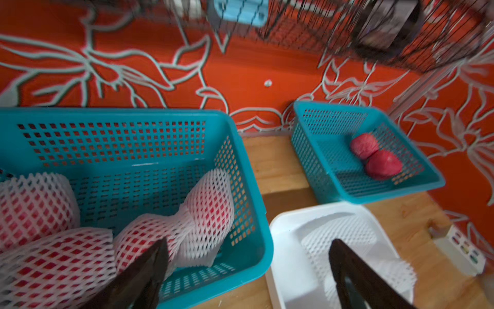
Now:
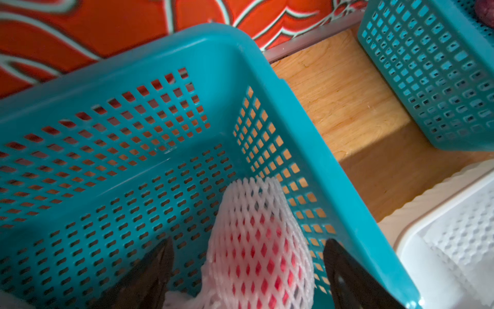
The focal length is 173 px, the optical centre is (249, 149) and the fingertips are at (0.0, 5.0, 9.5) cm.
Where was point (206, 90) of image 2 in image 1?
[209, 133]
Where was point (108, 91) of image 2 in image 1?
[167, 118]
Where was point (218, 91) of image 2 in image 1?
[214, 135]
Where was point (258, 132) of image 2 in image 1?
[226, 155]
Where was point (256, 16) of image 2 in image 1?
[241, 115]
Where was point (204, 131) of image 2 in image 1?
[199, 154]
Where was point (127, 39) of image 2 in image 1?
[182, 104]
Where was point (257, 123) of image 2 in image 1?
[227, 151]
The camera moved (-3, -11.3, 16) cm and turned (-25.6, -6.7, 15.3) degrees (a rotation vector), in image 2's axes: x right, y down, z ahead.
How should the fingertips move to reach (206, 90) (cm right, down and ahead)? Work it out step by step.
Same point in image 1: (209, 133)
Lens distortion: small
Without the rotation = (209, 133) rotated by (25.6, 6.7, -15.3) degrees = (212, 59)
Disparity in y = 59 − 90 = -31 px
Pixels from centre = 59 − 149 = -90 px
Depth = (focal length × move down − pixels from centre × move ahead) ÷ disparity = (173 × (-11.3) − (-90) × 16) ÷ (-31) = (-1954.9 − (-1440)) ÷ (-31) = -514.9 ÷ (-31) = 16.6 cm
Right of the camera ≈ -4.1 cm
Down from the camera ≈ -5.2 cm
From the fingertips = (right, down, depth) − fingertips = (-4.1, -5.2, 16.6) − (0.0, 5.0, 9.5) = (-4.1, -10.2, 7.1) cm
Between the fingers? no
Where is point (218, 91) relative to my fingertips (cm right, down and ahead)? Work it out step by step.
Same point in image 1: (214, 135)
Lens distortion: small
Without the rotation = (214, 135) rotated by (25.6, 6.7, -15.3) degrees = (217, 59)
Disparity in y = 59 − 91 = -32 px
Pixels from centre = 59 − 149 = -90 px
Depth = (focal length × move down − pixels from centre × move ahead) ÷ disparity = (173 × (-11.3) − (-90) × 16) ÷ (-32) = (-1954.9 − (-1440)) ÷ (-32) = -514.9 ÷ (-32) = 16.1 cm
Right of the camera ≈ -2.9 cm
Down from the camera ≈ -5.1 cm
From the fingertips = (right, down, depth) − fingertips = (-2.9, -5.1, 16.1) − (0.0, 5.0, 9.5) = (-2.9, -10.1, 6.6) cm
Between the fingers? no
